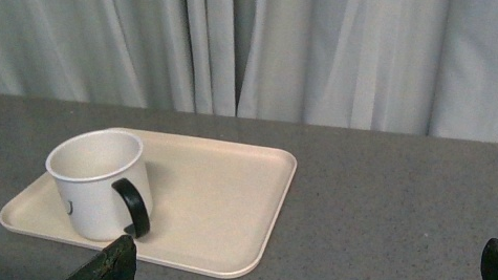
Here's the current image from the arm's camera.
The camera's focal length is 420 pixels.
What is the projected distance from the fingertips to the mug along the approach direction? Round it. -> Approximately 0.25 m.
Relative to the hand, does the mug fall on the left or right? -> Left.
